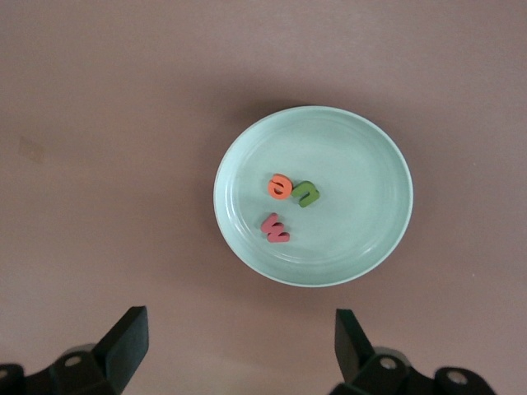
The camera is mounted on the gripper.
To line the hand up with the plate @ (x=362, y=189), how far left or right, and how far up or down?
Answer: 113 mm to the right, 49 mm up
In the approach direction, what's the distance between the fingertips and the plate?
Answer: Approximately 172 mm
